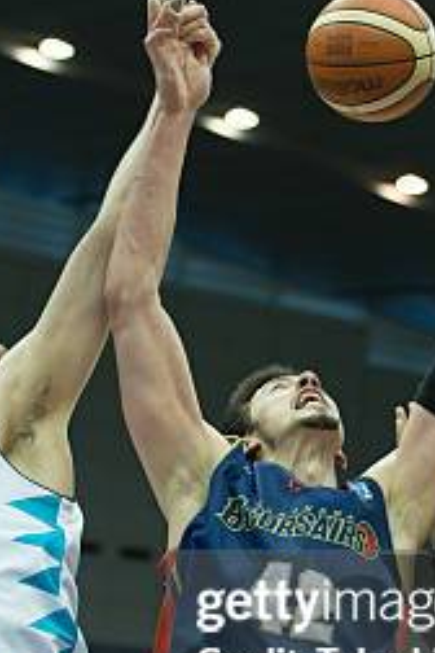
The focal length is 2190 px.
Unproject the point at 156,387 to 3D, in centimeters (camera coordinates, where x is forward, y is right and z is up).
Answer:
(451, -12, -12)

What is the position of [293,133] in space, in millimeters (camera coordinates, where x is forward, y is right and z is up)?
(18112, 630, 1590)

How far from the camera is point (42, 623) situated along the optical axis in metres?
4.52

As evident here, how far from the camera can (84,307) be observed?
4704 millimetres

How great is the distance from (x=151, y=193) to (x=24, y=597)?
88cm

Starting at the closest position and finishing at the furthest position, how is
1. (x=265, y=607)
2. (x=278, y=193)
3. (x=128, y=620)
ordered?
(x=265, y=607) → (x=278, y=193) → (x=128, y=620)

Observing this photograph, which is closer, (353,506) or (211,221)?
(353,506)

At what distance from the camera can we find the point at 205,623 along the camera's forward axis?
4.35 metres

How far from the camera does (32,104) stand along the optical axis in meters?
18.2

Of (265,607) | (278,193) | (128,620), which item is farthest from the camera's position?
(128,620)

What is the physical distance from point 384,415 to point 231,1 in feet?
28.5

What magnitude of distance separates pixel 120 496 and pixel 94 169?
15.0ft

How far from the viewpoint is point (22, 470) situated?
465 centimetres

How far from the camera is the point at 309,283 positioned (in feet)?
75.8

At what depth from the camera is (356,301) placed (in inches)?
913

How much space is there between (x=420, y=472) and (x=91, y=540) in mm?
18779

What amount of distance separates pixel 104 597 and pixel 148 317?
754 inches

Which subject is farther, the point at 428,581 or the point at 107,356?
the point at 107,356

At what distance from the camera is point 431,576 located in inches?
186

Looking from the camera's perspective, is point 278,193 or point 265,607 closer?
point 265,607

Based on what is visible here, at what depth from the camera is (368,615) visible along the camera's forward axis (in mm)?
4444

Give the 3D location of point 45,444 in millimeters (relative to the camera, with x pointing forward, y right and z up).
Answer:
(4691, -367, -251)

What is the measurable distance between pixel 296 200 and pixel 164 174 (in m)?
15.5
